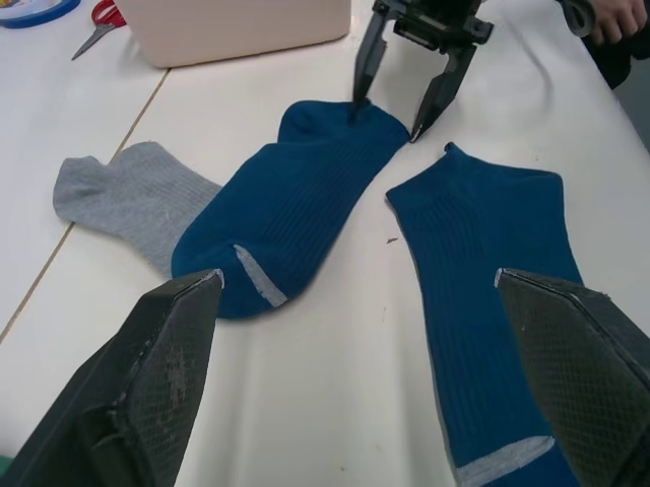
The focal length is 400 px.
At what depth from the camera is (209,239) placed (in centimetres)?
23.7

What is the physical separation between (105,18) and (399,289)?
505 mm

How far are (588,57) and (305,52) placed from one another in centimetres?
25.3

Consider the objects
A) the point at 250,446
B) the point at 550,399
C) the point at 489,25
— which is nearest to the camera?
the point at 550,399

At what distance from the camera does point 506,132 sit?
285mm

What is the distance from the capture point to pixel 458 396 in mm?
180

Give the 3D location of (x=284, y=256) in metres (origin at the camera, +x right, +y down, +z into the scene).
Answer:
(-0.024, 0.007, 0.229)

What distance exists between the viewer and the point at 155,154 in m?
0.305

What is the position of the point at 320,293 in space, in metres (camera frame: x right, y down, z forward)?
(-0.003, 0.028, 0.224)

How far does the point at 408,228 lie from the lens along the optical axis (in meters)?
0.242

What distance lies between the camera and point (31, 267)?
26.3cm

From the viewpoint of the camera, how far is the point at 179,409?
0.070 m

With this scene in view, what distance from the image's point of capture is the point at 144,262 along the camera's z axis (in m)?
0.249

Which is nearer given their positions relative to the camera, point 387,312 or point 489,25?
point 387,312

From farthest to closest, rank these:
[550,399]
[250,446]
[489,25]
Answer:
[489,25]
[250,446]
[550,399]

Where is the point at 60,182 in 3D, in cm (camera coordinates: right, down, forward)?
(-20.2, -4.6, 30.0)

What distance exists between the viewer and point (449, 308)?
8.13 inches

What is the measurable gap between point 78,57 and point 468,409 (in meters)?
0.541

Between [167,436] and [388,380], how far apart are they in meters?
0.140

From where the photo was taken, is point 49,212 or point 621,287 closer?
point 621,287

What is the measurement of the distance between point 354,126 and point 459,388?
0.202 metres

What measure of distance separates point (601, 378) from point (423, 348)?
13.6cm

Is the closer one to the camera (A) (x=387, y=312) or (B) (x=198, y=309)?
(B) (x=198, y=309)
